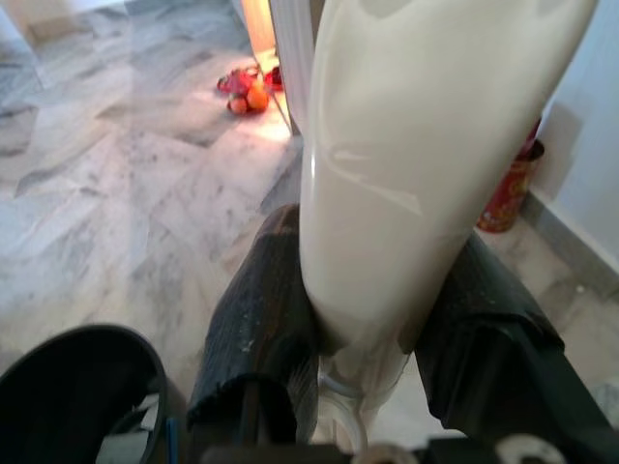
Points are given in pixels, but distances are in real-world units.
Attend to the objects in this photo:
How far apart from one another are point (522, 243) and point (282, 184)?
0.672m

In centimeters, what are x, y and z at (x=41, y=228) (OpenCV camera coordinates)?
(-83.5, 0.5, 121.0)

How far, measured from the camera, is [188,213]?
3.841 ft

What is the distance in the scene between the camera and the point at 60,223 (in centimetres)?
121.2

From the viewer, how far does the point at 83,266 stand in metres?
1.089

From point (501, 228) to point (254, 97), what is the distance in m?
0.944

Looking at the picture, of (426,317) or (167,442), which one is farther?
(167,442)

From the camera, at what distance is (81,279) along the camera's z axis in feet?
3.474

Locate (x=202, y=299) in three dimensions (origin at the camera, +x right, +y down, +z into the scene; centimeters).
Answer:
(-26.8, 17.9, 97.2)

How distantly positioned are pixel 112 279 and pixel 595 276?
1.173 metres

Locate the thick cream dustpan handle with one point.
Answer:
(406,145)

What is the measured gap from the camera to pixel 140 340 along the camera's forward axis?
1.997 feet

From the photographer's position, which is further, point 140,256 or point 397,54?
point 140,256

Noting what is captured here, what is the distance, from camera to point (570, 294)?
2.898 feet

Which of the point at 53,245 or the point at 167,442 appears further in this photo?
the point at 53,245

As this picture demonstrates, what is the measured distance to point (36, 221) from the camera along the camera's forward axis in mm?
1233

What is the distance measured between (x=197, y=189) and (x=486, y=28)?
123.3cm

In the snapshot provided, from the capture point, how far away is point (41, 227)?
1214 millimetres
